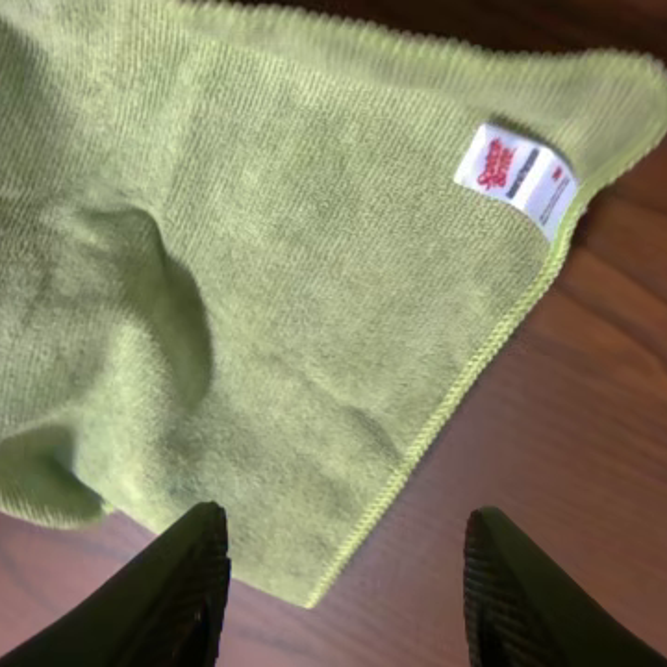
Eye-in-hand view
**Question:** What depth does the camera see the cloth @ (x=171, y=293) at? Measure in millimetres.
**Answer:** 216

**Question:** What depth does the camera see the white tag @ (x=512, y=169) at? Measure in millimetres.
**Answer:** 181

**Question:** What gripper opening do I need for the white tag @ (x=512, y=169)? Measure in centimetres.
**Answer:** 1.9

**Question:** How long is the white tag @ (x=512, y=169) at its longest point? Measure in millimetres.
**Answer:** 34

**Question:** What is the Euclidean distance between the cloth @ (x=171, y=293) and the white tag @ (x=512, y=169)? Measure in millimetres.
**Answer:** 123

